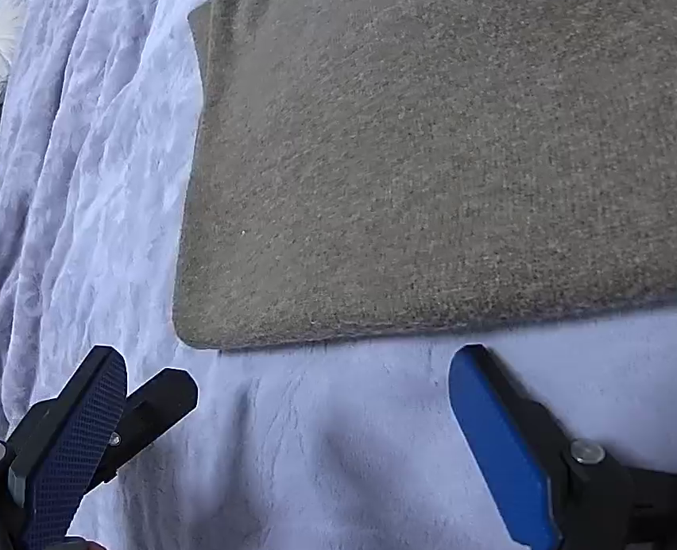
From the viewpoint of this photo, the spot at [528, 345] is 4.1 in away.
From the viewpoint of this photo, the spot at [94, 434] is 3.7 in away.
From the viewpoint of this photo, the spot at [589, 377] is 3.6 in away.
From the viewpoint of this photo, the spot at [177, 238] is 11.1 in away.
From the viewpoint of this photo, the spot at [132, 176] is 14.4 in away.
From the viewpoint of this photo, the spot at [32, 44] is 34.2 in away.
